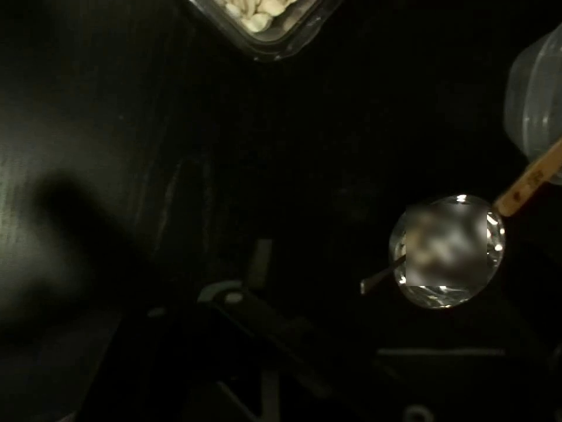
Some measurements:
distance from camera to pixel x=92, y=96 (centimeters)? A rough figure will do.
36 cm
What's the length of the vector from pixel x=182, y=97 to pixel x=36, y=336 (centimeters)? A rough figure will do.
26 cm
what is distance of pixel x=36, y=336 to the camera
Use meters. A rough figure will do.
0.42 m
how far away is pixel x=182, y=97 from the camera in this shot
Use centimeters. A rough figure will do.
38 cm
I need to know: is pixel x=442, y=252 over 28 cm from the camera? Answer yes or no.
yes
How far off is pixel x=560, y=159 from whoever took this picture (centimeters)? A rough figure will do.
36 cm
